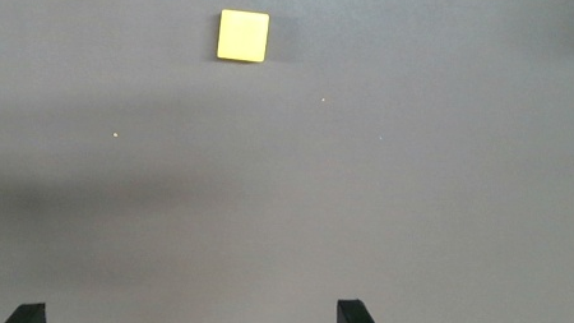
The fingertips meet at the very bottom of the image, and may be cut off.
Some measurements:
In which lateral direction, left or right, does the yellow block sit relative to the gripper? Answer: Right.
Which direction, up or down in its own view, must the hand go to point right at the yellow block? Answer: Up.
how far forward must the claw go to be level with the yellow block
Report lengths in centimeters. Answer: 37.0 cm.
